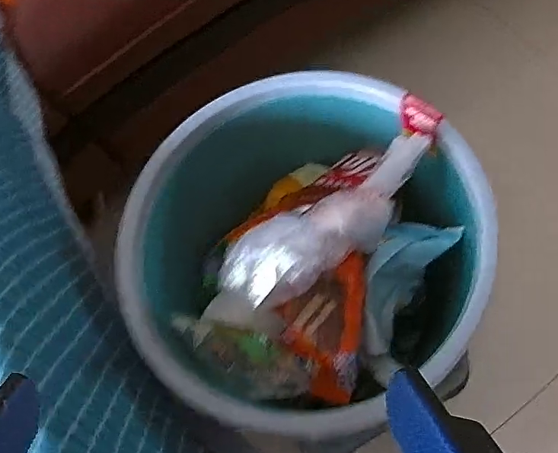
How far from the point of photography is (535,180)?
27.25 inches

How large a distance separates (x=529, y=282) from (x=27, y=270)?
2.147 feet

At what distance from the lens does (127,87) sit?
59.1 cm

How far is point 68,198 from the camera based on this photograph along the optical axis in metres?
0.695

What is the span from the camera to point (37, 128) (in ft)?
1.529

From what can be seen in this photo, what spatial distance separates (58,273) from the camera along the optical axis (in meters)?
0.278

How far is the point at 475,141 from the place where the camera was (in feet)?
2.437

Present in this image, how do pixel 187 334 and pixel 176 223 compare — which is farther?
pixel 176 223

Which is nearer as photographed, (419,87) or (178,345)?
(178,345)

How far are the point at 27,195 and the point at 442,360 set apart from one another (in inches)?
11.99

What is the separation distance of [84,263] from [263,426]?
0.628ft

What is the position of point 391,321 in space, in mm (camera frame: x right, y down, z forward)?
(80, 65, 319)

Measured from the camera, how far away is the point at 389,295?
30.6cm

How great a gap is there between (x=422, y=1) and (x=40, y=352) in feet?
3.204

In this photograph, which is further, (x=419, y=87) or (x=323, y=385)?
(x=419, y=87)

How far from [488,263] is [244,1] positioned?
0.501m

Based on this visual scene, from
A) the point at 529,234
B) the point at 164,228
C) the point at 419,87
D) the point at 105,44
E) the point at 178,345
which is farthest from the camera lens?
the point at 419,87

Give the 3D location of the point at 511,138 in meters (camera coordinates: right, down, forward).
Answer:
(0.407, -0.154, 0.731)

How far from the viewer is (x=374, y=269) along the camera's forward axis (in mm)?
285

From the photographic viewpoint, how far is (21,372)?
20.4 cm

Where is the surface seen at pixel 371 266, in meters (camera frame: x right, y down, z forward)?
(0.057, 0.024, 0.286)

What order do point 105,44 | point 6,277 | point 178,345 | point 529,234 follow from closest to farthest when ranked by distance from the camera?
point 6,277 → point 178,345 → point 105,44 → point 529,234

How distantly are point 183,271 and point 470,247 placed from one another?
0.669 feet
